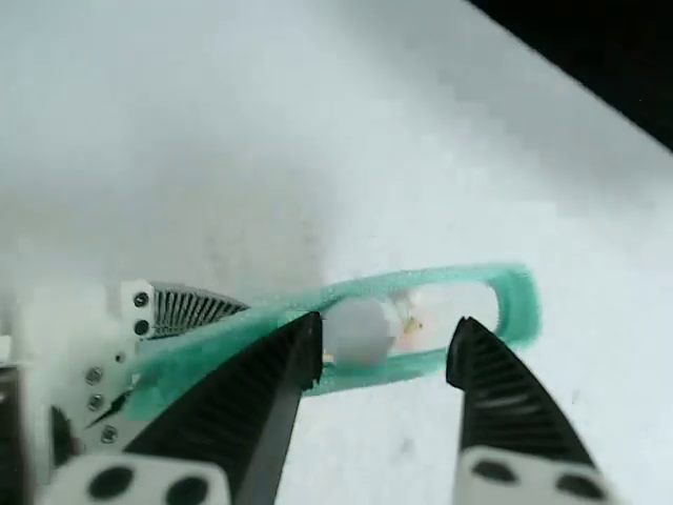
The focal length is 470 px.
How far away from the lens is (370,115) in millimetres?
401

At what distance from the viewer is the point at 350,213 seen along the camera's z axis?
37.3 centimetres

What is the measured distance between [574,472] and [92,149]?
1.251 feet

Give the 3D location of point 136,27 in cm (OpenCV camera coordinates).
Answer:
(-17.6, -18.8, 39.8)

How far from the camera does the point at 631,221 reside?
40.2 centimetres

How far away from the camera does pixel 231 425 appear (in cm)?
9.0

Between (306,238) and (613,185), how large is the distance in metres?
0.268

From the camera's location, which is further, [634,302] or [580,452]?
[634,302]

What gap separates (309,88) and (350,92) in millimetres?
35

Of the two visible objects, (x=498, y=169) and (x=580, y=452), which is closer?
(x=580, y=452)

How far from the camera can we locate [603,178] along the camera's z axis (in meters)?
0.410

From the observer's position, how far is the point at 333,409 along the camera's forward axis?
0.330m

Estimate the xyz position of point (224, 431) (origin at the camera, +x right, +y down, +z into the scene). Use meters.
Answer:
(-0.023, 0.033, 0.088)

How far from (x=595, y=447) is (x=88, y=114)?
0.455 metres

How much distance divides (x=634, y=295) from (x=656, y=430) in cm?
10.3

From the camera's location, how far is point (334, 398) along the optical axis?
332 mm

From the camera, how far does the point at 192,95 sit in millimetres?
385

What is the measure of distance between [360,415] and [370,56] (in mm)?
299

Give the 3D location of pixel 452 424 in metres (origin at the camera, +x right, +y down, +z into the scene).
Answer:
(0.075, 0.122, 0.338)

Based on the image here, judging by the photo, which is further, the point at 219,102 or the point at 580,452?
the point at 219,102

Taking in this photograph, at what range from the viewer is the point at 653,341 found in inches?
14.76
